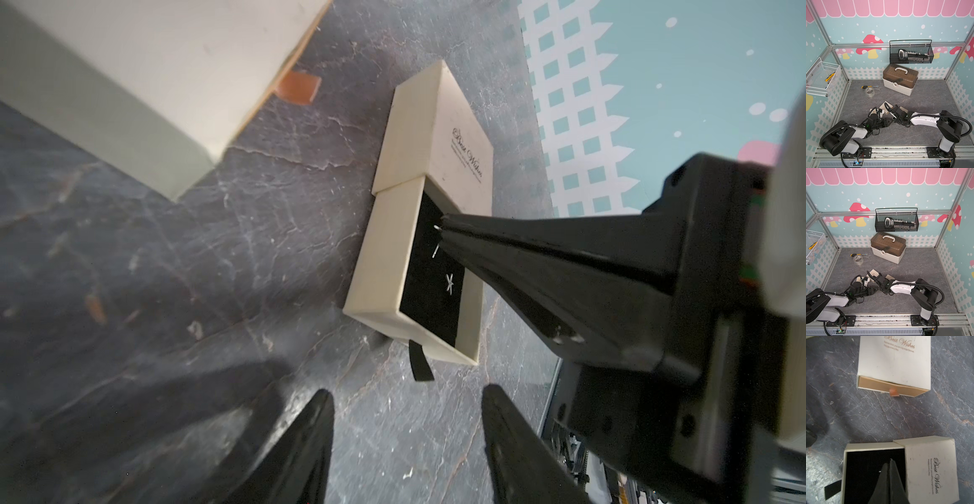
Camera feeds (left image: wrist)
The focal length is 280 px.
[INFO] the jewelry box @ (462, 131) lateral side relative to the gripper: right
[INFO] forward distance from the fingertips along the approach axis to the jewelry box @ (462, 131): 117 mm
